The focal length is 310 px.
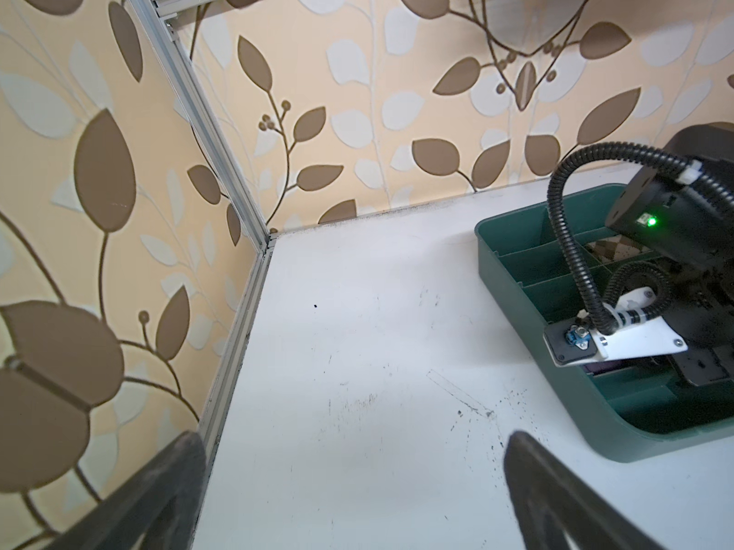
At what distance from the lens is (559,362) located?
0.905ft

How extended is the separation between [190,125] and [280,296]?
0.34 m

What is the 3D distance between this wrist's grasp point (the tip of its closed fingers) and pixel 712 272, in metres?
0.28

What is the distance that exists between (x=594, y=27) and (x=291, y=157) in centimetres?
57.4

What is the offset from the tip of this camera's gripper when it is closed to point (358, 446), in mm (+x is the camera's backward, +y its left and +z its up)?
(-268, 7, -138)

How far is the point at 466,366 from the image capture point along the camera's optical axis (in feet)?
1.33

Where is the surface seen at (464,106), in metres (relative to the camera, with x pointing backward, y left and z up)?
(-0.593, -0.184, 0.301)

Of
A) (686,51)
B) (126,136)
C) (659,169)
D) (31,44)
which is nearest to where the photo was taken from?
(659,169)

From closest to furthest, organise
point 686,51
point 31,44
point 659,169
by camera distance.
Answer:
1. point 659,169
2. point 31,44
3. point 686,51

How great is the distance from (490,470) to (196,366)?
43.3 cm

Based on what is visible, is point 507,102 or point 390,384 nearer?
point 390,384

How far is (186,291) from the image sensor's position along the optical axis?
481mm

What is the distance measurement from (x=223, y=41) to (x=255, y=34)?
0.188 ft

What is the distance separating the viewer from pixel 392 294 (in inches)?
20.26

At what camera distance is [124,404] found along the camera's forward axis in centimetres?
34.8

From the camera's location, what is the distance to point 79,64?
0.35 meters

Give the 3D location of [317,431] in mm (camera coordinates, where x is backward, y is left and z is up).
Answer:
(-382, 63, -184)

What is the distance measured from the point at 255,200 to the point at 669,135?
2.880 ft

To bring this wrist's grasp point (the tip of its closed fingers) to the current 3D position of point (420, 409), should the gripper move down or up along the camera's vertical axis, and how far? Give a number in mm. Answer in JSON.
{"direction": "down", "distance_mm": 103}

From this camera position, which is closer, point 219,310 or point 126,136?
point 126,136

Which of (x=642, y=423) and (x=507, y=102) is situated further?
(x=507, y=102)

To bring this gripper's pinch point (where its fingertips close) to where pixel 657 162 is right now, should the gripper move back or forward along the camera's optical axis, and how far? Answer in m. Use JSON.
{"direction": "forward", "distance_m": 0.095}

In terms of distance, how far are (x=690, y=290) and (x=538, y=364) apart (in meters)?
0.18

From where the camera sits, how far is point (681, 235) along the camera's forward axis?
20.2cm

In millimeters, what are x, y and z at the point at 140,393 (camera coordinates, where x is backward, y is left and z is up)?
(-372, 284, -139)

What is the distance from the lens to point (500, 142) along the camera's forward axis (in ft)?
2.10

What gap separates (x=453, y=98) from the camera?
1.919 ft
